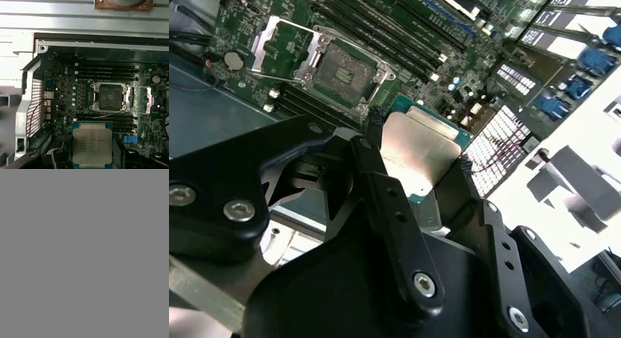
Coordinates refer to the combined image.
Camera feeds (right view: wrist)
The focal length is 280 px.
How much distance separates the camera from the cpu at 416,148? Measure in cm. 14cm
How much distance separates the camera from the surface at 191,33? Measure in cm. 31cm
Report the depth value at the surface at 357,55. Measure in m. 0.31m
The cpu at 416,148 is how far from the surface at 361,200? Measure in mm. 64mm
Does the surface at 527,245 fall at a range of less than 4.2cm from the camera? nope
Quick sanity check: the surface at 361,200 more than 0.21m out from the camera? nope
